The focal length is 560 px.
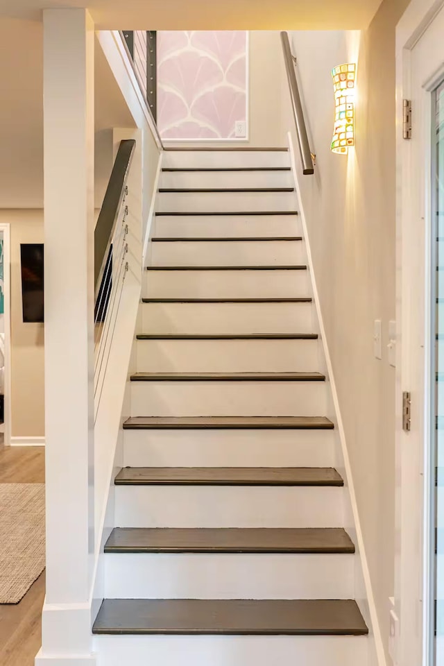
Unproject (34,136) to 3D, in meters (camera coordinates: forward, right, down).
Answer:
(3.28, -1.10, -1.16)

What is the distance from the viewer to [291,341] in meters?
3.06

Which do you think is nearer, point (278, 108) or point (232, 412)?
point (232, 412)

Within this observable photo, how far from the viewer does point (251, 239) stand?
3.63 meters

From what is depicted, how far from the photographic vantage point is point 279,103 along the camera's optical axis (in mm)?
5375

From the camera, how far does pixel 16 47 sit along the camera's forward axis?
2.10m

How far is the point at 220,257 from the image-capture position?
11.9 ft

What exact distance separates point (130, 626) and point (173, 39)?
5.18m

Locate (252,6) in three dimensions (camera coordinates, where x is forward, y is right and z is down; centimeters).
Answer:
(181, 10, -106)

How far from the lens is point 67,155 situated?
1.89 meters

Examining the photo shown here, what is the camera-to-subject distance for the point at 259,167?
431 centimetres

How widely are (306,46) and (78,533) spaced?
3.15 meters

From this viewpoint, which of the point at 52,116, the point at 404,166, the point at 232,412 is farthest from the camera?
the point at 232,412

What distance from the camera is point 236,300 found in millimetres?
3266

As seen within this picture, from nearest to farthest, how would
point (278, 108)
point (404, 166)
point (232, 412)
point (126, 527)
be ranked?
point (404, 166), point (126, 527), point (232, 412), point (278, 108)

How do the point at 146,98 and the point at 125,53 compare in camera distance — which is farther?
the point at 146,98

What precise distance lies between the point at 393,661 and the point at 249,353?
1.67 metres

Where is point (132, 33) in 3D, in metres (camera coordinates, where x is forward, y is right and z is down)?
(2.82, -0.45, -1.52)

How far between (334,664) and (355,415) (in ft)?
2.90

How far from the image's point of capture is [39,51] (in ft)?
7.06

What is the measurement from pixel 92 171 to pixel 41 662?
1708 millimetres

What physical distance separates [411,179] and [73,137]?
3.63 ft

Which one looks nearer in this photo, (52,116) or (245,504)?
(52,116)
